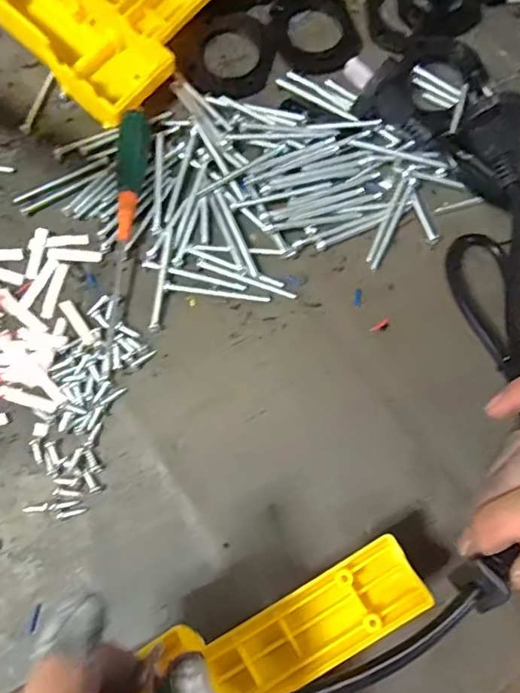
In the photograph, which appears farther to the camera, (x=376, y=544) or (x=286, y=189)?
(x=286, y=189)

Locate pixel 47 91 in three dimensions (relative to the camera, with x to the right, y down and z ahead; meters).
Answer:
(-0.126, -0.148, 0.327)

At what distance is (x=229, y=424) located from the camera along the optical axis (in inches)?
10.63

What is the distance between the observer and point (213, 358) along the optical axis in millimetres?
282

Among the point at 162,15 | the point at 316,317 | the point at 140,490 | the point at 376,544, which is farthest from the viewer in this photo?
the point at 162,15

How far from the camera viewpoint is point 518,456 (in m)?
0.196

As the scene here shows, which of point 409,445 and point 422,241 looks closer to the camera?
point 409,445

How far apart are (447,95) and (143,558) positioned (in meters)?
0.313

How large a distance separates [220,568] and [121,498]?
2.38 inches

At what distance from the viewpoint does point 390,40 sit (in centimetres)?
34.7

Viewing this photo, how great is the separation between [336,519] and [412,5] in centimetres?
31.5

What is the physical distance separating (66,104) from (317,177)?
156mm

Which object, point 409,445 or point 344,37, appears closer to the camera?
point 409,445

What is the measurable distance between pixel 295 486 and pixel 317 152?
7.40 inches

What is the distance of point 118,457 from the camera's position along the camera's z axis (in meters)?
0.263

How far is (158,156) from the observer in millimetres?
308

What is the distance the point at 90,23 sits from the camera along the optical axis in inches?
13.15

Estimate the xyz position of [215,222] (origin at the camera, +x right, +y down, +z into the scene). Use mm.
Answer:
(-25, -68, 304)

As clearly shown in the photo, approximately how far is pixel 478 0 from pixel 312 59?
0.112m

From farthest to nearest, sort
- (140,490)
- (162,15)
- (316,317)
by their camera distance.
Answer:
(162,15) > (316,317) > (140,490)

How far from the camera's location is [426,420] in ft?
0.895

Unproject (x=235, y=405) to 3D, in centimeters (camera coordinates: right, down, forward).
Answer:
(-1.3, 3.1, 27.4)

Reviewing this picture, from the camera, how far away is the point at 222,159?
315 mm
